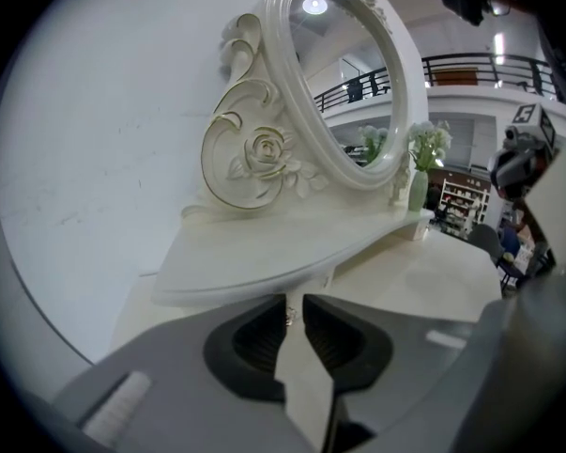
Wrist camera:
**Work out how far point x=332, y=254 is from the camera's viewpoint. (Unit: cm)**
12.7 cm.

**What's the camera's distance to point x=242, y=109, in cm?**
14.5 cm.

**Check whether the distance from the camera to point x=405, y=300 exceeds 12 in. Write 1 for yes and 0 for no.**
0

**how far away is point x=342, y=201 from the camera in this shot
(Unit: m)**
0.296 m.

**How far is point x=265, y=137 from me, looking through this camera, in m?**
0.173 m.

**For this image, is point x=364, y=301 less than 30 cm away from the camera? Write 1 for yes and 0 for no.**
1

